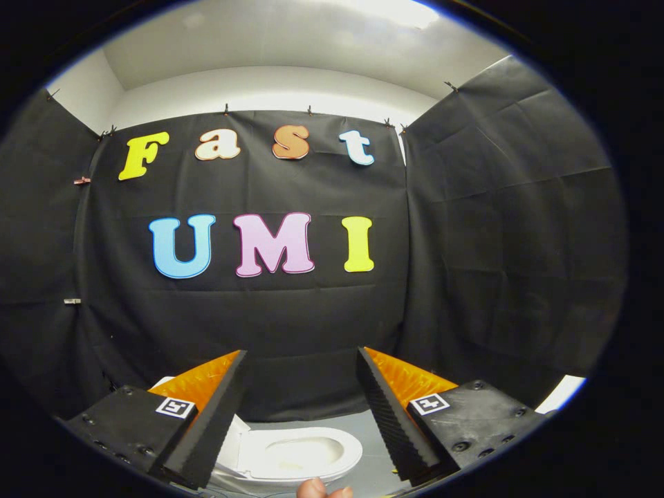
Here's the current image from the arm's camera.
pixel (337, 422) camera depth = 911 millimetres.
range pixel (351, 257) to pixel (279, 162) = 677 millimetres.
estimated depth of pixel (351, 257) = 1099 millimetres.
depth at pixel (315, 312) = 998 millimetres.
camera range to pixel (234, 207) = 976 millimetres.
